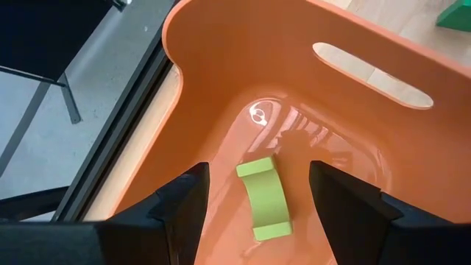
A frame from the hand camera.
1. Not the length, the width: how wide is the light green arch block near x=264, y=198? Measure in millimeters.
29 millimeters
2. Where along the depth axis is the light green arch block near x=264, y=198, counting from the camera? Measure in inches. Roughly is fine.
8 inches
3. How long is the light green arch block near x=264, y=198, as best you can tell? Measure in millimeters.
62 millimeters
